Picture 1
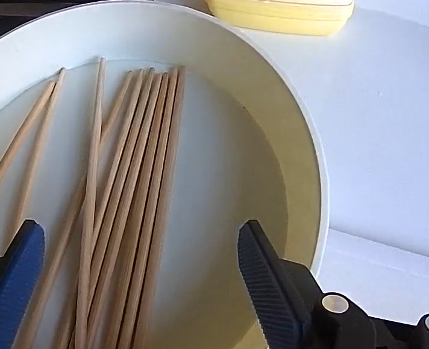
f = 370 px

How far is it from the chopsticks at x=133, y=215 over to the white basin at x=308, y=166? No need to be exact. around 11 centimetres
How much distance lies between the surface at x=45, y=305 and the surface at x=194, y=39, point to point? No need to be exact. around 21 centimetres
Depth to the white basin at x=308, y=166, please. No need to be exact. around 20 centimetres
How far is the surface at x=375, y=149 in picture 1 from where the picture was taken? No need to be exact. around 27 centimetres
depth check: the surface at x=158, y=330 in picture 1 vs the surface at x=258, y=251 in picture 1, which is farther the surface at x=158, y=330 in picture 1
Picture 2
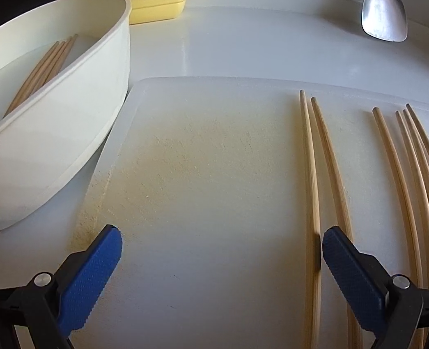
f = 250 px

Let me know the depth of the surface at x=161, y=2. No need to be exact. around 29 centimetres
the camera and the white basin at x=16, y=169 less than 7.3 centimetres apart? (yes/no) no
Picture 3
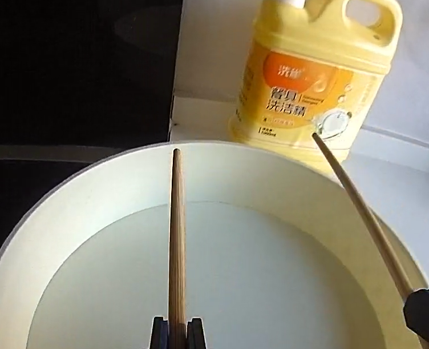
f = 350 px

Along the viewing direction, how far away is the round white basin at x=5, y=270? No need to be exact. around 16 centimetres
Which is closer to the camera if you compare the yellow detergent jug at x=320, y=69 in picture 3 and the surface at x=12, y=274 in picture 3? the surface at x=12, y=274 in picture 3
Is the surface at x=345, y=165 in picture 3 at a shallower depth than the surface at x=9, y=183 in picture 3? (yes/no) no
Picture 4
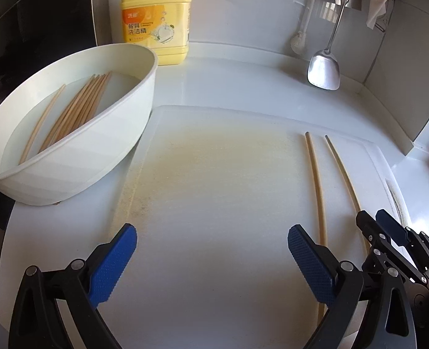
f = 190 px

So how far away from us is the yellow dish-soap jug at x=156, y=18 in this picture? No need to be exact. around 25 centimetres
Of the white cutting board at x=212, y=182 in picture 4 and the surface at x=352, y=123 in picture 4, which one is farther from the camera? the surface at x=352, y=123 in picture 4
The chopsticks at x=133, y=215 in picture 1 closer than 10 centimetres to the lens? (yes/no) no
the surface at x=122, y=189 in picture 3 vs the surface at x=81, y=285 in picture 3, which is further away the surface at x=122, y=189 in picture 3
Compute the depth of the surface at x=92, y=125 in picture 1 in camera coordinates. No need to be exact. around 26 centimetres
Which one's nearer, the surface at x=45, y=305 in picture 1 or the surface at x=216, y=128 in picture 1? the surface at x=45, y=305 in picture 1
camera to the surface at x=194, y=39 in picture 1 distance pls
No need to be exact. around 25 centimetres
